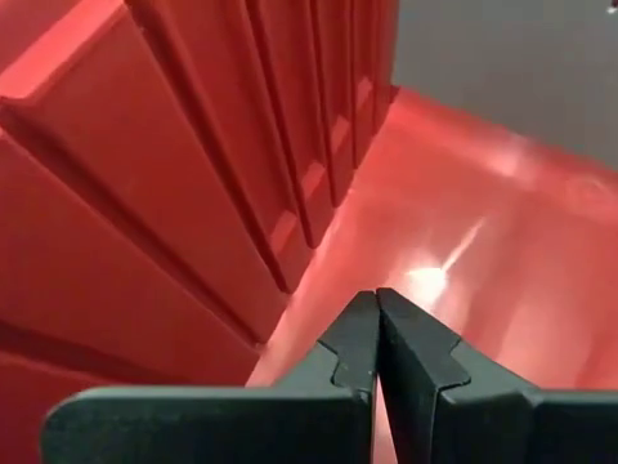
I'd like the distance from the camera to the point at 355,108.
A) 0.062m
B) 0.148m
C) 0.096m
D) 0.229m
D)
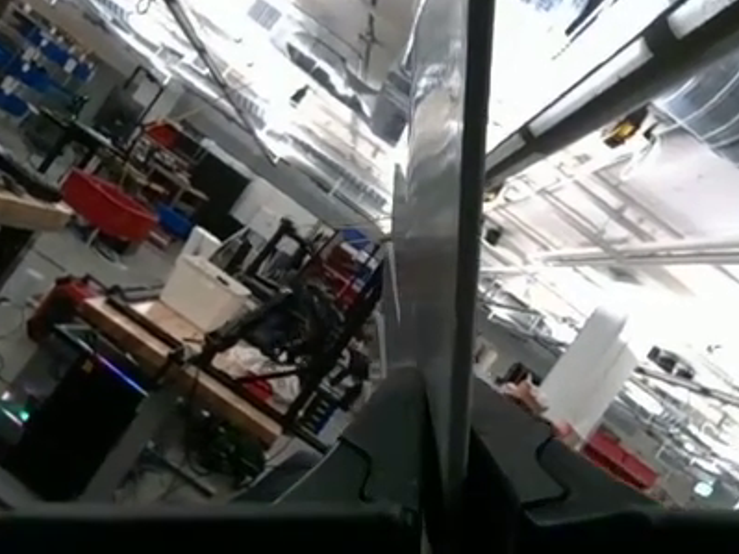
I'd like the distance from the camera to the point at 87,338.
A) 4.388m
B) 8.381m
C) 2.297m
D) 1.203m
C)
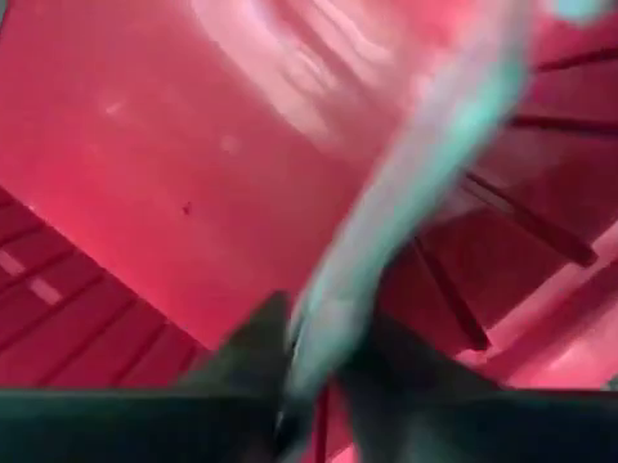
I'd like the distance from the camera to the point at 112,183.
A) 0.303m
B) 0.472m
A)
